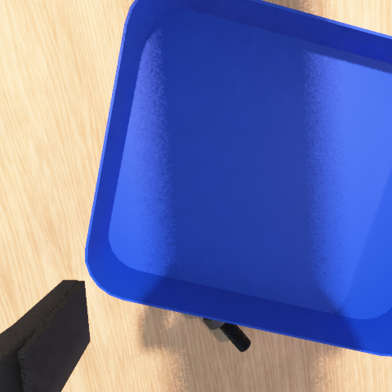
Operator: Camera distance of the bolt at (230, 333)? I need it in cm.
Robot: 34 centimetres.
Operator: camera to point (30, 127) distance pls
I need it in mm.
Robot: 333 millimetres.
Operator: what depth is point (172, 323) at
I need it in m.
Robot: 0.37 metres.
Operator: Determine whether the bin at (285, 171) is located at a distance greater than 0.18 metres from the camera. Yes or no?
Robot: Yes.
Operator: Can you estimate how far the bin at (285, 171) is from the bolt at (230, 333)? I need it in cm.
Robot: 17 centimetres.
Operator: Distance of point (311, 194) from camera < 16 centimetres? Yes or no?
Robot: No.
